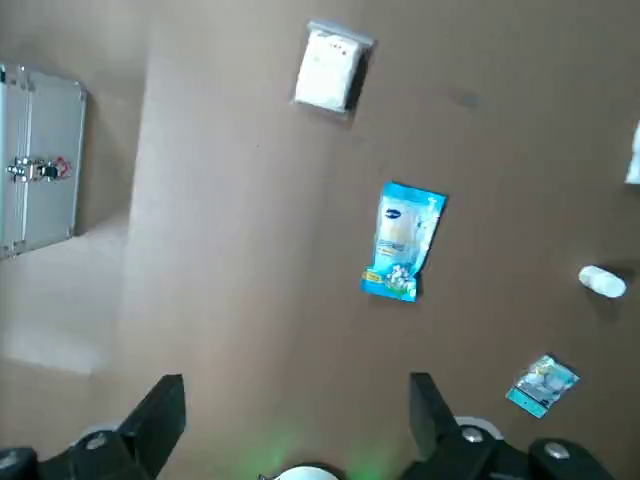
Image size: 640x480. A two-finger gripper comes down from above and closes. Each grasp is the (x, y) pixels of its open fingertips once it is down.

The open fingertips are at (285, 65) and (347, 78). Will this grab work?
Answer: No

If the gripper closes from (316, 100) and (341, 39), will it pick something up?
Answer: No

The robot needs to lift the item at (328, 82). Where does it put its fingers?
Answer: [[298, 62], [359, 78]]

